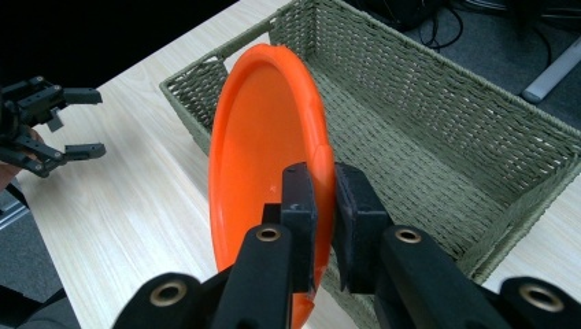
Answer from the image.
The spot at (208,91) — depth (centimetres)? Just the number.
42.1
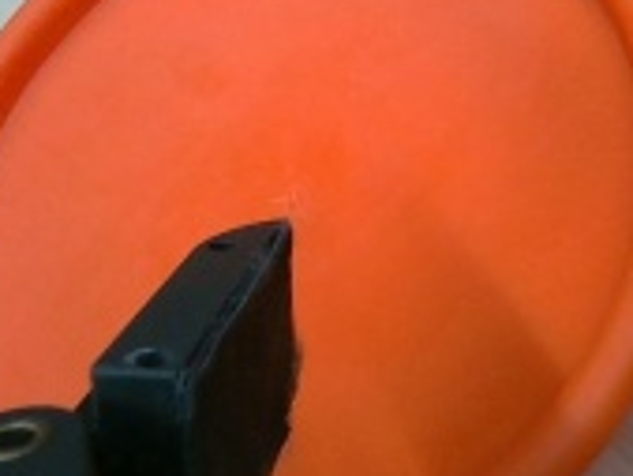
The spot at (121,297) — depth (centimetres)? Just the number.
16.0
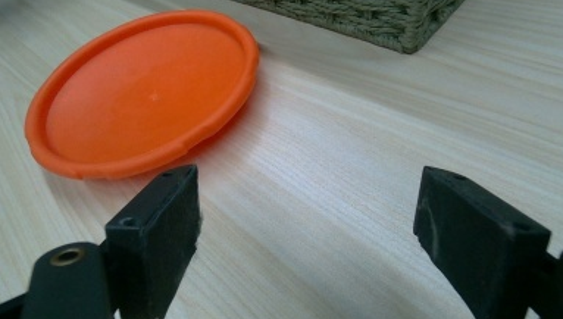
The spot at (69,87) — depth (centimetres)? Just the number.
21.8
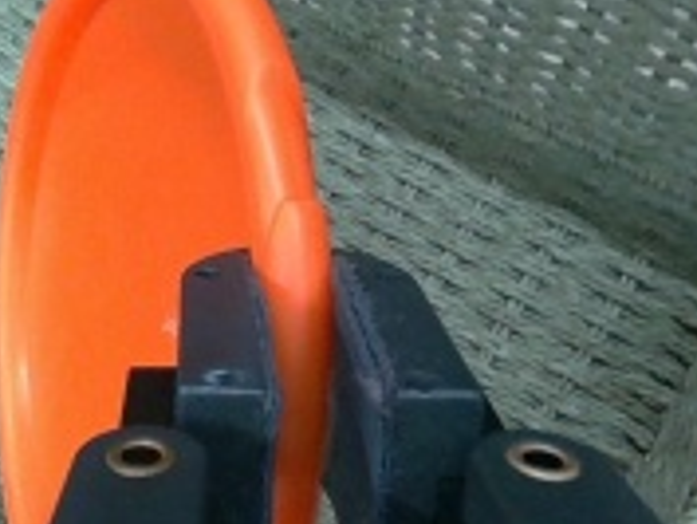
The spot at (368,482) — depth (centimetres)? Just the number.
7.9
